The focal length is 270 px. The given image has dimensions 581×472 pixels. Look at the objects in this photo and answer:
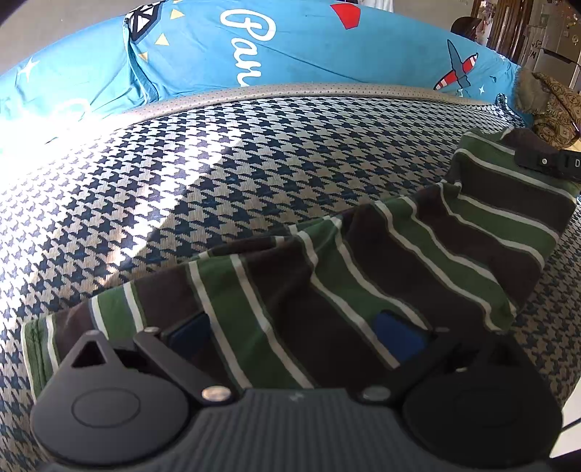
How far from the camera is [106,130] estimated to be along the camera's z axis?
0.282 m

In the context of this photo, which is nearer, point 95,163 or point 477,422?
point 477,422

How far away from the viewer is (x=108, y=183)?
22.3 cm

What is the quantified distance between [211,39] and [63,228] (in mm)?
315

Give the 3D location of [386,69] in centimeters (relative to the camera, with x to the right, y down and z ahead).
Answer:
(16.6, -33.5, 40.1)

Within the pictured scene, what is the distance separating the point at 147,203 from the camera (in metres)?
0.214

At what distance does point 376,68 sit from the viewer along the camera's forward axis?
39.4 centimetres

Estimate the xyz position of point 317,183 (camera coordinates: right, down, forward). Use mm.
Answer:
(20, -62, 246)

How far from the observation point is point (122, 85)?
27.3 cm

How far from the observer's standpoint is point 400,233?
0.640 ft

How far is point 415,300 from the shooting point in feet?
0.555

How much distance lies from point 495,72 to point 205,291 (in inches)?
32.81

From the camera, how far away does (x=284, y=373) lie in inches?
5.57

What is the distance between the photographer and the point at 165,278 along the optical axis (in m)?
0.162

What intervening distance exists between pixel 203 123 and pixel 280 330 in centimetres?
26.5

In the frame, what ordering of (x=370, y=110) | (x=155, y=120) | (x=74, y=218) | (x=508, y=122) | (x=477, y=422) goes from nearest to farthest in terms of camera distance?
(x=477, y=422)
(x=74, y=218)
(x=155, y=120)
(x=370, y=110)
(x=508, y=122)

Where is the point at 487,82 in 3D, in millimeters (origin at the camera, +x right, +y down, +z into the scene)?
(501, -443, 474)

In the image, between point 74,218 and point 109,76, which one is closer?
point 74,218

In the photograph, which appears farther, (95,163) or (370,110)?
(370,110)

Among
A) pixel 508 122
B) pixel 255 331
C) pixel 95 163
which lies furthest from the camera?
pixel 508 122

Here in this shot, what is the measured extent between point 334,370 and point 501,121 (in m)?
0.685

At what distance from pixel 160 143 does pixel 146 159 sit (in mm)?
32

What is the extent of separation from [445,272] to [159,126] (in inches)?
13.69
